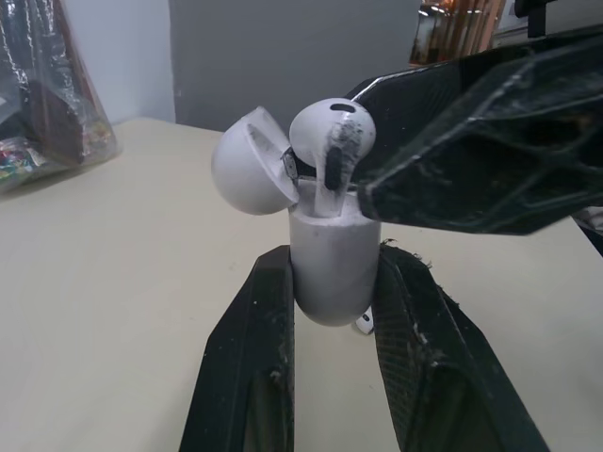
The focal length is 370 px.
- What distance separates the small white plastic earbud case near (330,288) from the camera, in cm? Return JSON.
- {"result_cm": 7.9}
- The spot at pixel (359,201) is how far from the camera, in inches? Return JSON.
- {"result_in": 2.7}
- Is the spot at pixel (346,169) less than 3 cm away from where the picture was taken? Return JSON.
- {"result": false}
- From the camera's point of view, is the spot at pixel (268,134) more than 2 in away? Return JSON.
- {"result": true}
